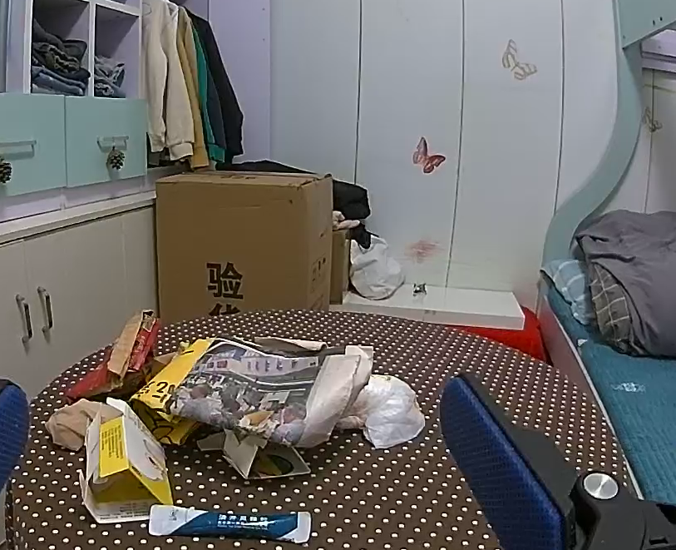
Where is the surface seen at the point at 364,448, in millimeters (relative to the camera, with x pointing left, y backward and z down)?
(-26, -408, 142)

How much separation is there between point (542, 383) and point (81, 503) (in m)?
0.47

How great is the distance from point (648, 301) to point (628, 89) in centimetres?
90.1

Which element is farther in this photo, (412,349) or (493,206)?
(493,206)

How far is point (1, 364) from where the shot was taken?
0.86 meters

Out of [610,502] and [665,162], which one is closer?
[610,502]

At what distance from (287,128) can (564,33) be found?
1.15m

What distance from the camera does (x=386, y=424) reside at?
0.41m

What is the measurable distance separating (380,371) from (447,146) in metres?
1.44

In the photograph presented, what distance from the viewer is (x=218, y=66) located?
1.66 metres

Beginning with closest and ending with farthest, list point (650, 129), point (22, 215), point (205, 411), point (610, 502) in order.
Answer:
point (610, 502) < point (205, 411) < point (22, 215) < point (650, 129)

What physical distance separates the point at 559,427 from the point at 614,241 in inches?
49.79

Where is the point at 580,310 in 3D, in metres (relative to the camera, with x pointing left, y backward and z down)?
(-0.778, -1.495, 0.121)

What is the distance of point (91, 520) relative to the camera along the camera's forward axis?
0.915 ft

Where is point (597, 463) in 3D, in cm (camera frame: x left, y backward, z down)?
(-23.0, -38.0, 16.1)

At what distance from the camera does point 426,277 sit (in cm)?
194.9

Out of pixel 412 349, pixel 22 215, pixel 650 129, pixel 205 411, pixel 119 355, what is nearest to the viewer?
pixel 205 411

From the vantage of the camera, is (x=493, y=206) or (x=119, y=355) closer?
(x=119, y=355)

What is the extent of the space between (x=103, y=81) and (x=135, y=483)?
134.0 centimetres

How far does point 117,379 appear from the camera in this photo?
41.3cm

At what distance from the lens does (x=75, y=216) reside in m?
1.07

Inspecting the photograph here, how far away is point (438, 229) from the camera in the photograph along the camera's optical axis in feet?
6.23

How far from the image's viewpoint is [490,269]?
1889mm
